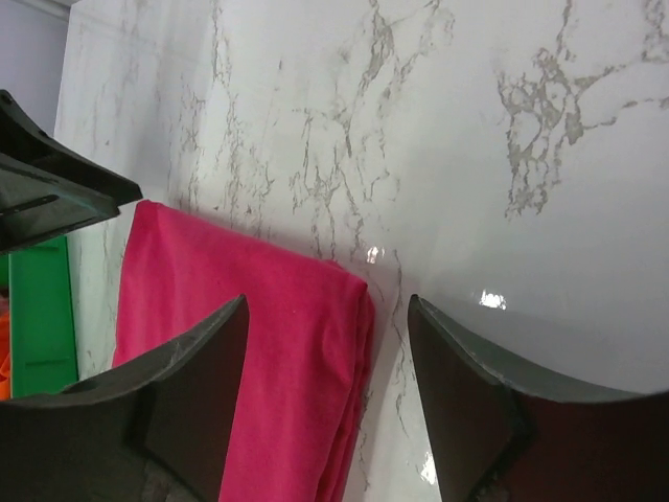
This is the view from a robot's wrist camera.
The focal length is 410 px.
The gap from the gripper tips to the red cloth at pixel (305, 375) is around 1.2 inches.
